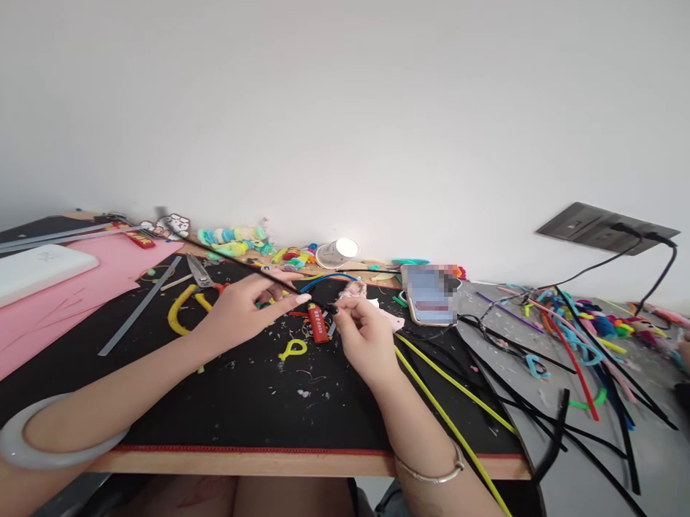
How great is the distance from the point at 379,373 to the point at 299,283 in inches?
9.14

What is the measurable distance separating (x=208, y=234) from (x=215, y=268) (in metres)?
0.09

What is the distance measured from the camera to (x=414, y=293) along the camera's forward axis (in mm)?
429

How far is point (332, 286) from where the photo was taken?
423 millimetres

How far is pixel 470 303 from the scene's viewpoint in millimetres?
486

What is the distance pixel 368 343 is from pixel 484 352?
25.9cm

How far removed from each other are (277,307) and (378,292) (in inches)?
9.62

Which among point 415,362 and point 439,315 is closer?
point 415,362

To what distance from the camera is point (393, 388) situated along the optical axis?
0.23 metres

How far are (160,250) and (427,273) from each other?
0.49m

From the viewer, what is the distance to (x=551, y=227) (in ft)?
1.46

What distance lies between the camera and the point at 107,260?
33.5 cm

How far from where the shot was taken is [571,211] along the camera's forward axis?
1.352ft

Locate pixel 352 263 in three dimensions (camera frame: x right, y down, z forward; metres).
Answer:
(0.017, 0.014, 0.519)

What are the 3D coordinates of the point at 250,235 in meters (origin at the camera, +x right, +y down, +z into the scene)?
(-0.175, -0.056, 0.424)

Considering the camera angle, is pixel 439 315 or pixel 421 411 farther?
pixel 439 315

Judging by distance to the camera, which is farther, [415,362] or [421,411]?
[415,362]

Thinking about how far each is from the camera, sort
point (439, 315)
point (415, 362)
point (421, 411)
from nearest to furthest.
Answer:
point (421, 411) < point (415, 362) < point (439, 315)

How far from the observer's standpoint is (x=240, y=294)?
23.0 centimetres

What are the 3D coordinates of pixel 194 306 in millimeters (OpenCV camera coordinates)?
(-207, 88, 315)

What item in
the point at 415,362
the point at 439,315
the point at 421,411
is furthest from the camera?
the point at 439,315

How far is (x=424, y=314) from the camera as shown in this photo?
0.39m

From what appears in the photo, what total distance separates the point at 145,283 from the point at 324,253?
0.27m
